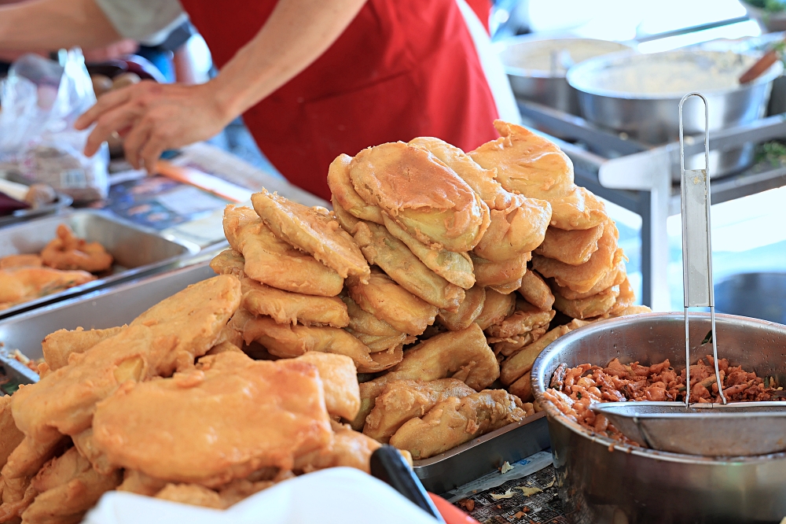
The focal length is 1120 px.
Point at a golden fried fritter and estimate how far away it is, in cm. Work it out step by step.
Position in the image: (215, 421)
Edge pixels: (95, 437), (324, 407)
Apparent size = √((324 - 95)² + (437 - 407)²) = 231 px
True size ≈ 13.7 cm
Distance = focal length × true size / apparent size = 1120 × 13.7 / 231 = 66.4 cm
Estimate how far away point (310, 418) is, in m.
0.669
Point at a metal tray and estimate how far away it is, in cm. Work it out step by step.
Position in the image: (479, 452)
Edge pixels: (0, 338), (542, 448)
Apparent size = √((542 - 0)² + (448 - 338)²) = 553 px
True size ≈ 39.2 cm
Distance = focal length × true size / apparent size = 1120 × 39.2 / 553 = 79.4 cm
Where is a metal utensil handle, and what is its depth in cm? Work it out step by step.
Position in the image: (698, 245)
Edge pixels: (688, 404), (693, 92)
Apparent size = √((693 - 688)² + (404 - 92)²) = 312 px
True size ≈ 21.2 cm
Distance = focal length × true size / apparent size = 1120 × 21.2 / 312 = 76.1 cm
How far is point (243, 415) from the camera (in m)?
0.667
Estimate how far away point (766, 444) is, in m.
0.702
